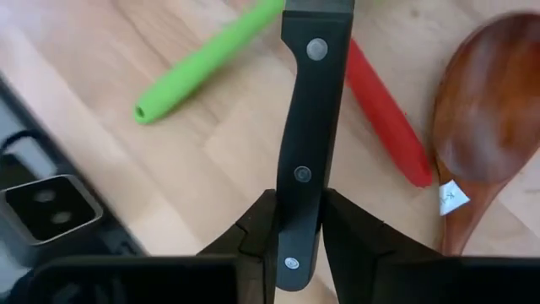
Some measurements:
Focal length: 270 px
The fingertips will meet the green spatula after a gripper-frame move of 4.5 cm to the left, 5.2 cm up and 6.0 cm forward.
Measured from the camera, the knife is 9.1 cm away.
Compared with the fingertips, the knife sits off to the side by 0.1 cm to the right.
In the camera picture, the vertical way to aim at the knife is up.
